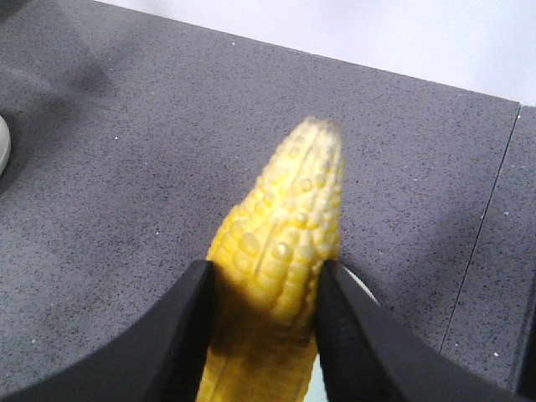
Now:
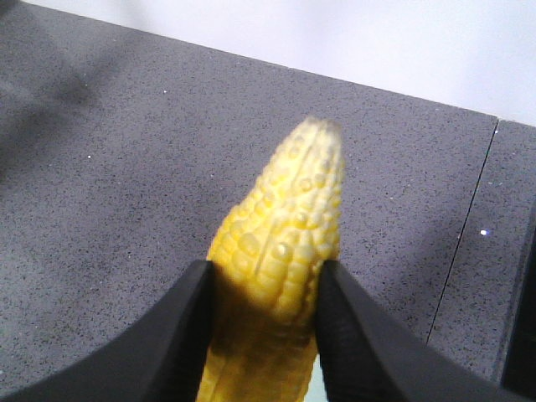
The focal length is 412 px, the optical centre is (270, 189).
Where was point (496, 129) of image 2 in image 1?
[518, 114]
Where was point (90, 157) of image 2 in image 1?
[116, 138]
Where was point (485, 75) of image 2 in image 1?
[509, 60]
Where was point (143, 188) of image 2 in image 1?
[170, 168]
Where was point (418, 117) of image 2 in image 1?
[441, 102]
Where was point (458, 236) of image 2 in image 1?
[481, 216]
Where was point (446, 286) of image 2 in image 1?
[469, 266]
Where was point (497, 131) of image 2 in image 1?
[519, 116]
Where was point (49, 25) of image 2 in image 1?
[73, 12]
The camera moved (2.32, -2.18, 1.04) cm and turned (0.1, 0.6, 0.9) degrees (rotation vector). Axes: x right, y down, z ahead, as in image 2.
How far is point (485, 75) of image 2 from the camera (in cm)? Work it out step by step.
In image 1: (509, 60)
Lens distortion: small
With the camera's turn undone = (509, 60) rotated by (-0.1, -0.6, -0.9) degrees = (501, 58)
Disparity in y = 58 - 75 = -17 px
Pixels from centre = 58 - 189 = -131 px
Depth = (focal length * move down - pixels from centre * move ahead) / disparity = (412 * (-2.18) - (-131) * 1.04) / (-17) = (-898.16 - (-136.24)) / (-17) = -761.92 / (-17) = 44.8 cm
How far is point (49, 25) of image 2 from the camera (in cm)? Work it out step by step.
In image 1: (73, 12)
Lens distortion: small
With the camera's turn undone = (73, 12) rotated by (-0.1, -0.6, -0.9) degrees = (65, 15)
Disparity in x = 65 - 49 = 16 px
Pixels from centre = 65 - 270 = -205 px
Depth = (focal length * move right - pixels from centre * move ahead) / disparity = (412 * 2.32 - (-205) * 1.04) / 16 = (955.84 - (-213.2)) / 16 = 1169.04 / 16 = 73.1 cm
